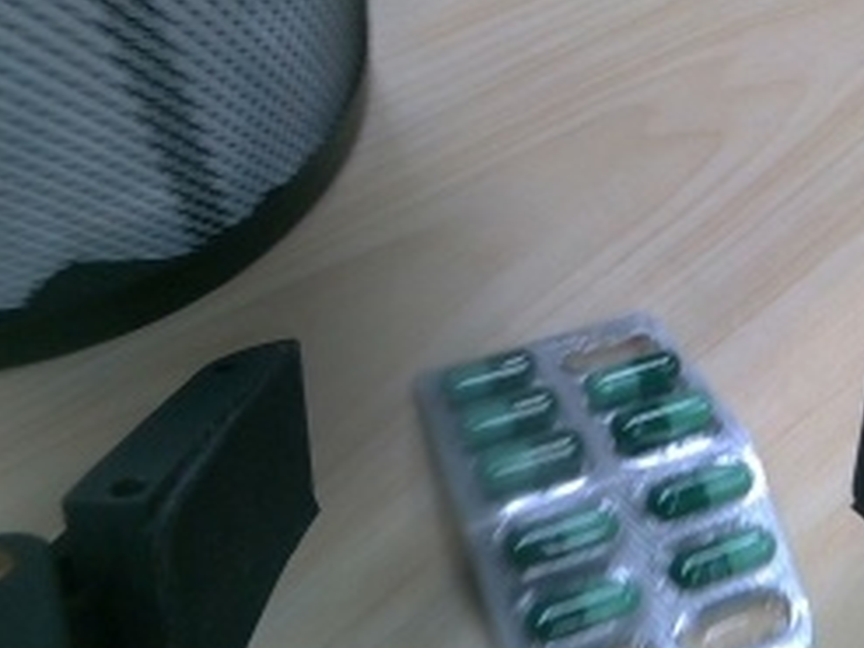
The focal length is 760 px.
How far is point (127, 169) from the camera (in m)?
0.141
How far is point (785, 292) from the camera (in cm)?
19.3
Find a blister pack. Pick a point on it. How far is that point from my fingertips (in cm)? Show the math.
Where the fingertips would meet: at (575, 387), depth ≈ 11.4 cm
Blister pack: at (599, 471), depth ≈ 15.8 cm
Forward = object depth − fingertip depth = 15.8 − 11.4 = 4.4 cm
Right of the fingertips ≈ 0.9 cm
Down from the fingertips ≈ 2.0 cm
Total distance = √(forward² + right² + down²) = √(4.4² + 0.9² + 2.0²) = 4.9 cm
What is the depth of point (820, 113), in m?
0.231
